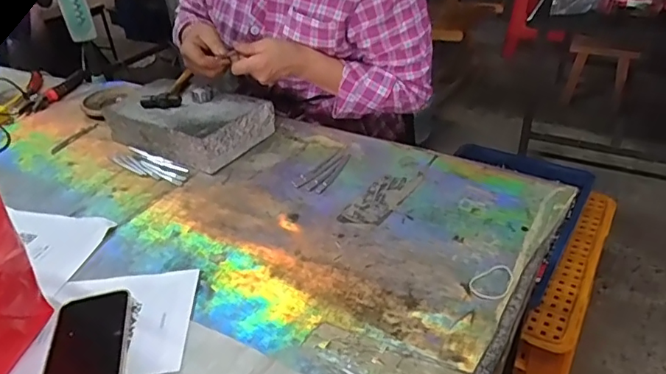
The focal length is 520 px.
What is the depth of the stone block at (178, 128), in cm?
85.9
